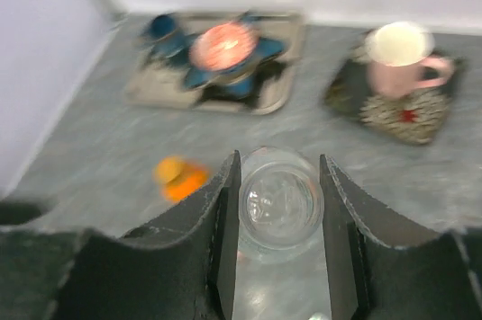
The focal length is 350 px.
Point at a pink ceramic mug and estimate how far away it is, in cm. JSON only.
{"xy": [399, 48], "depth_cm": 53.7}
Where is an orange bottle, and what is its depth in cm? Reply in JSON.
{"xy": [181, 176], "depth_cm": 49.0}
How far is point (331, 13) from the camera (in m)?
0.742
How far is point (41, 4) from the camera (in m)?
0.753
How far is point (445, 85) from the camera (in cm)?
58.3
